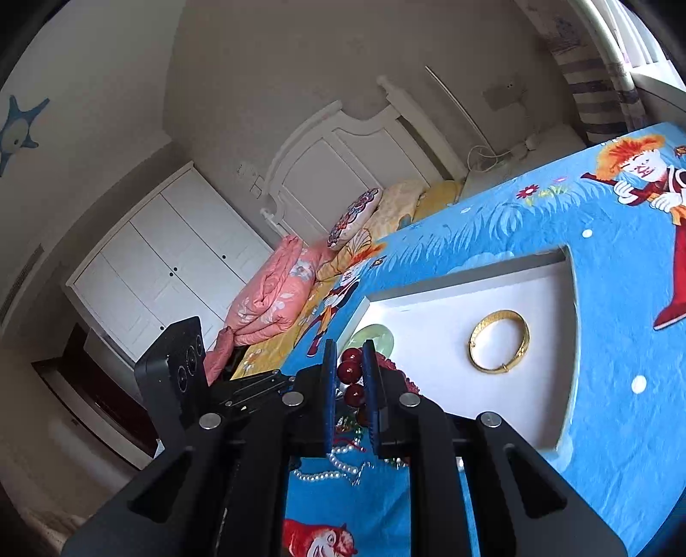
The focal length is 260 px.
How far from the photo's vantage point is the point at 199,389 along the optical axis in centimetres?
17.5

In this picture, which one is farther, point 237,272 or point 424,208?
point 237,272

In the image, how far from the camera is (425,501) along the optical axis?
1.58 inches

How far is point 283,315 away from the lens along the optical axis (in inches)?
46.97

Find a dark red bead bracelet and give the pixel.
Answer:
(349, 372)

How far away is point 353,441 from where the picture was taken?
232mm

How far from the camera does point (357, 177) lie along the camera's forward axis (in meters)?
1.343

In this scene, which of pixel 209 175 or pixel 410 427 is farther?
pixel 209 175

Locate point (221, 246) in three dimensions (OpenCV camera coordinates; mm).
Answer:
(-1131, -339, 2238)

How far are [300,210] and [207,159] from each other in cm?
110.2

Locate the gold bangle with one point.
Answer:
(499,340)

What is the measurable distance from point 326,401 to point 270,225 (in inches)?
85.13

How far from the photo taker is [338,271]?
1.230 meters

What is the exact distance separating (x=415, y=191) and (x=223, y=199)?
1.936 m

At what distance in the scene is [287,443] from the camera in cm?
6.5

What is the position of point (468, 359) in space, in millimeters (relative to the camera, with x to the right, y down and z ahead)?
(111, 68, 212)

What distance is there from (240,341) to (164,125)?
7.592 feet

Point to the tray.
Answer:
[433, 326]

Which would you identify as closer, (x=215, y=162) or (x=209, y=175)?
(x=215, y=162)

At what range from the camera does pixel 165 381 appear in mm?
125
